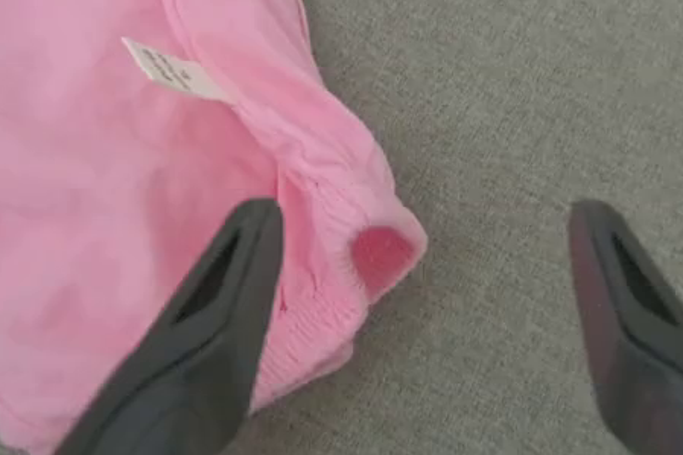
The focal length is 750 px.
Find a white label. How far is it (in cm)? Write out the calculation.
Location: (178, 72)
Edges: (134, 58), (223, 90)
Span in pixels = √((223 − 134)² + (90 − 58)²) = 95 px
Actual span ≈ 3.1 cm
Distance = focal length × actual span / span in pixels = 750 × 3.1 / 95 = 24.5 cm
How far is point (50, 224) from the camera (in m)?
0.206
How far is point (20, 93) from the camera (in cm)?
22.6
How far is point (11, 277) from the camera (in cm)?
19.9
